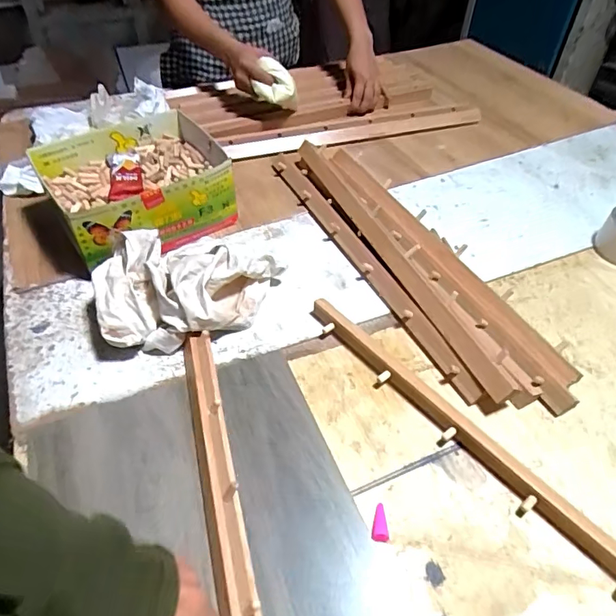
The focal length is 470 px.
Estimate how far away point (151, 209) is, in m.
0.675
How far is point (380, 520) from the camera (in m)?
0.449
